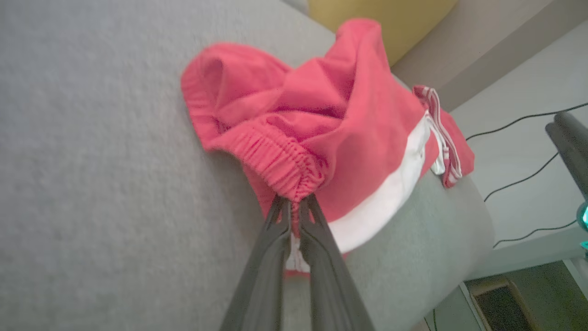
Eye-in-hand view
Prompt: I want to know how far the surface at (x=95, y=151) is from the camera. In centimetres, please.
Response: ~9.8 cm

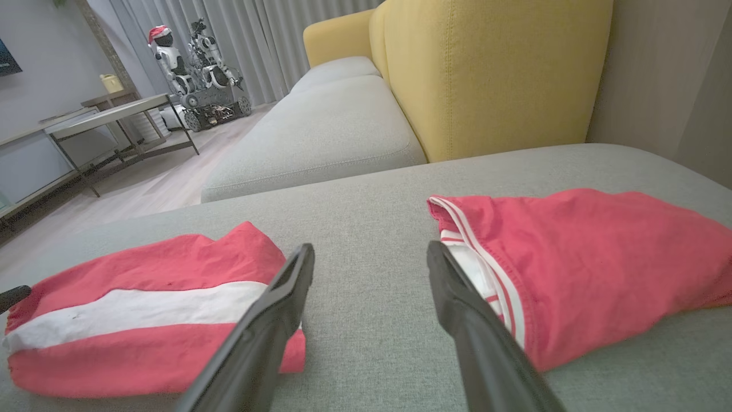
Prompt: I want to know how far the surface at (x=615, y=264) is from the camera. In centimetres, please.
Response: ~18.4 cm

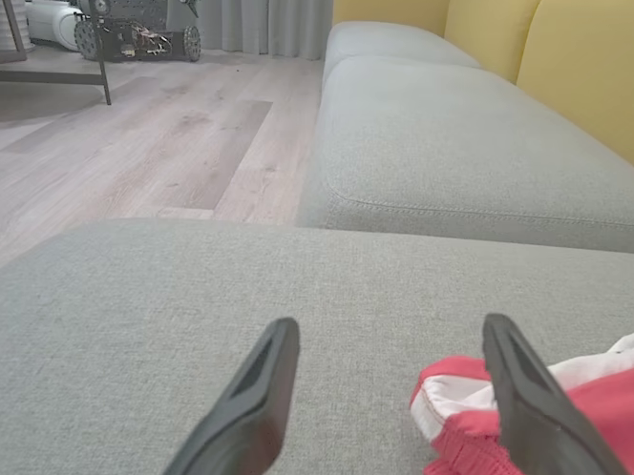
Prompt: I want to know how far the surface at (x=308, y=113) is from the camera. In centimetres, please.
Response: ~222.7 cm

